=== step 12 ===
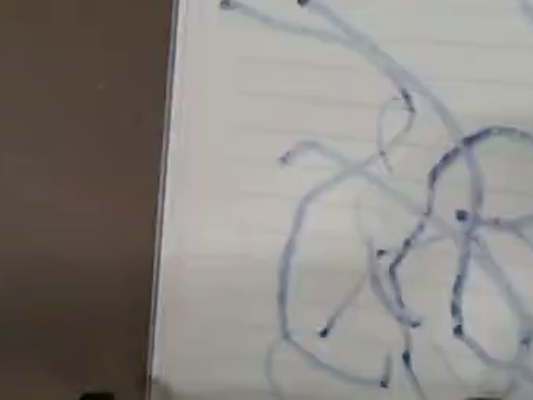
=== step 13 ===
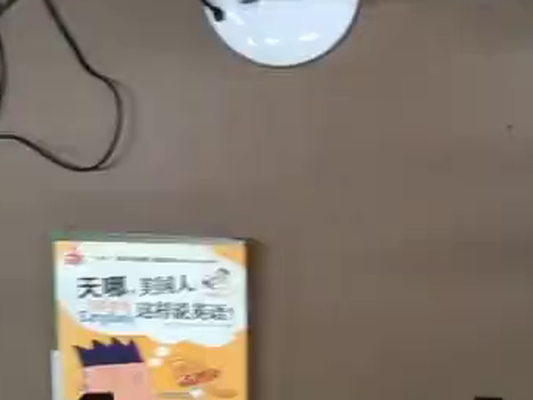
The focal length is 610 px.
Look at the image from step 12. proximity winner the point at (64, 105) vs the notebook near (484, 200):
The notebook near (484, 200).
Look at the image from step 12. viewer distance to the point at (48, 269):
165 mm.
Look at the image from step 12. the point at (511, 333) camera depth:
134 mm.
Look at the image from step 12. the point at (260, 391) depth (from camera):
150 mm.
